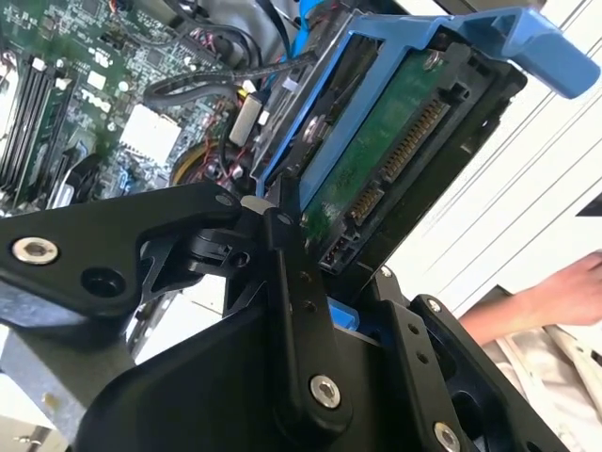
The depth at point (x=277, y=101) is 27.1cm.
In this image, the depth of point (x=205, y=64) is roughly 32.5cm.
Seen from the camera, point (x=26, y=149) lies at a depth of 34.4cm.
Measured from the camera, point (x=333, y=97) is 17.0cm away.
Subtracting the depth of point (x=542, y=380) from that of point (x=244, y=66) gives -30.2cm.
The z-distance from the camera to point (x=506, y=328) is 61.3cm.
